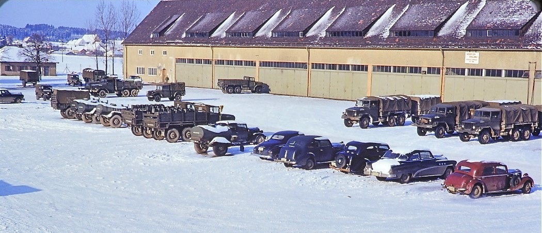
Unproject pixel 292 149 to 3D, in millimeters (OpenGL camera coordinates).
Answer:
(823, -1229, -22797)

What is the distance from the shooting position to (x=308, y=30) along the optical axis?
182 ft

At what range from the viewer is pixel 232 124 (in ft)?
88.7

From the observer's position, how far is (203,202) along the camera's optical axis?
56.8 ft

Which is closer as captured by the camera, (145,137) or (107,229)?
(107,229)

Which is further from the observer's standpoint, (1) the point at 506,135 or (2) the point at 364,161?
(1) the point at 506,135

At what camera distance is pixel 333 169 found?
73.9 ft

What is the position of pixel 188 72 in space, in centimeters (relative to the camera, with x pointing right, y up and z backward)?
(-892, 475, -6550)

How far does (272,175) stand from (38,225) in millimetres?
9042

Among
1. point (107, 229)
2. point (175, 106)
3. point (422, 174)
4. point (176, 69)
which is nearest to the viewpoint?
point (107, 229)

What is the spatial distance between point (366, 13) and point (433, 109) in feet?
73.8

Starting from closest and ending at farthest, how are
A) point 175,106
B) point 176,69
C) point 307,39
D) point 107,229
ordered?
point 107,229, point 175,106, point 307,39, point 176,69

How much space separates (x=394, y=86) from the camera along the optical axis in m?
47.7

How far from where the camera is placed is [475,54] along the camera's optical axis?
43094 mm

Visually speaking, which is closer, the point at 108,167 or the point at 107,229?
the point at 107,229

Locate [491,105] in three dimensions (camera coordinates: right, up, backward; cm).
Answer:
(1212, 58, -3347)

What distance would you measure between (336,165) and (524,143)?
12673mm

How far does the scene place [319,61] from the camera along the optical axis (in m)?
53.1

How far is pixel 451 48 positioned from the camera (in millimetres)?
44156

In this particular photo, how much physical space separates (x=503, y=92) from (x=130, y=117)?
25322mm

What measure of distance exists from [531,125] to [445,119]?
4276mm

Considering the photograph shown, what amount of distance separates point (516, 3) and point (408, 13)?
869 centimetres

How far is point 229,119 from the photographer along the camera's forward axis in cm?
3153
